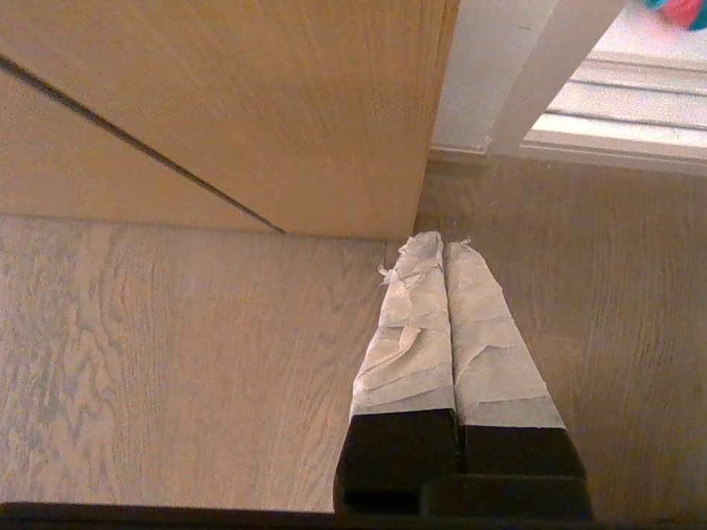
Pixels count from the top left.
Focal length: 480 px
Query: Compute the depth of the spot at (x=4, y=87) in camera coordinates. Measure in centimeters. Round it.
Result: The camera is 20 centimeters from the spot at (x=4, y=87).
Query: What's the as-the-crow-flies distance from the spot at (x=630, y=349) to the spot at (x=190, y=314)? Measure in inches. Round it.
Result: It's about 22 inches.
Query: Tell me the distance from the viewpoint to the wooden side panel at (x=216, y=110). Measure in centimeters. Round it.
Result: Maybe 20 centimeters.
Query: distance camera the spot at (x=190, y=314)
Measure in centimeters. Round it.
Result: Looks like 61 centimeters.
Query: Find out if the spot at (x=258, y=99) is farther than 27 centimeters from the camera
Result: No.
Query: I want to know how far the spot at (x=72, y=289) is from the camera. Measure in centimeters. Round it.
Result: 63 centimeters or so.
